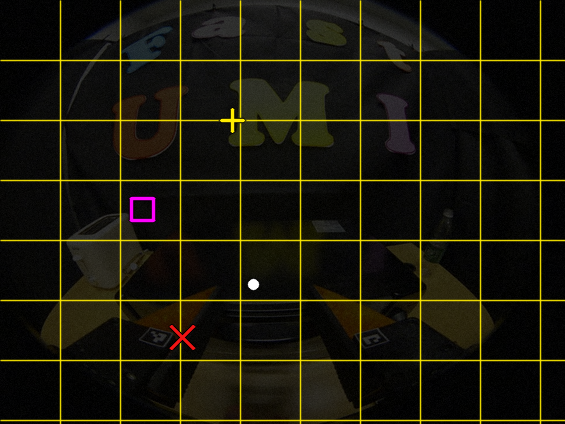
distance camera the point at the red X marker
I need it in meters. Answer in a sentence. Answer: The z-distance from the camera to the point at the red X marker is 0.063 m.
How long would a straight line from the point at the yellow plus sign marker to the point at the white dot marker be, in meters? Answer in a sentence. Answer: Taking depth into account, the point at the yellow plus sign marker and the point at the white dot marker are 0.521 m apart.
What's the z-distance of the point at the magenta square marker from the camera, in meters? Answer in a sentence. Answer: The z-distance from the camera to the point at the magenta square marker is 0.488 m.
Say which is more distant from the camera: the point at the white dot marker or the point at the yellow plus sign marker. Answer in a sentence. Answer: Given the point at the white dot marker and the point at the yellow plus sign marker, the farther one from the lens is the point at the yellow plus sign marker.
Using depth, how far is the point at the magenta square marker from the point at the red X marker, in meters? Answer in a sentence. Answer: A string stretched from the point at the magenta square marker to the point at the red X marker would measure 0.595 m.
